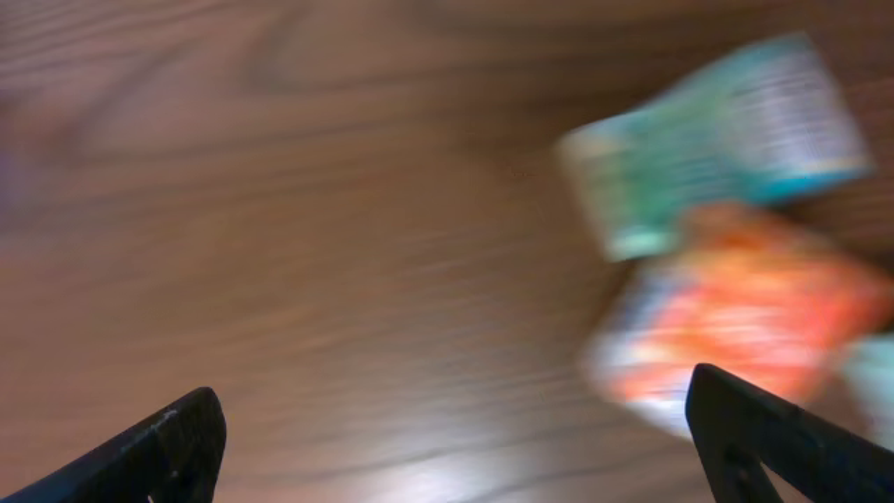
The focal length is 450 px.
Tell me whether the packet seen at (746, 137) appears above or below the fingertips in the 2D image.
above

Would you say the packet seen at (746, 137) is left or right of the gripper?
right

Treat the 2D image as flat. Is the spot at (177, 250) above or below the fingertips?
above

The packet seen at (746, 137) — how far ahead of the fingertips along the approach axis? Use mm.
about 86 mm

